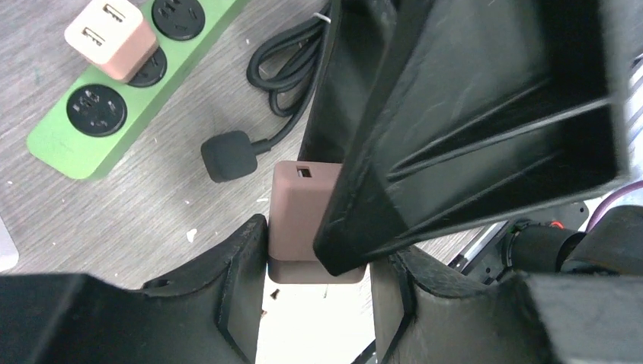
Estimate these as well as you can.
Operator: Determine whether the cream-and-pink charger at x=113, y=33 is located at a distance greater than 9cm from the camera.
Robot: yep
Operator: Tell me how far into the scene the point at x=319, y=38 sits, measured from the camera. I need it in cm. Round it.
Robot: around 28cm
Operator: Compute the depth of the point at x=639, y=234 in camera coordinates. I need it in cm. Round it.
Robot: around 24cm
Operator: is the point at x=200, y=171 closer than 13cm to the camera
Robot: nope
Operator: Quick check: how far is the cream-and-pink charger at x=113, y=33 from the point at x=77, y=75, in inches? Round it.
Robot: around 4in
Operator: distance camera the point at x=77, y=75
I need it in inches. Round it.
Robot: around 10in
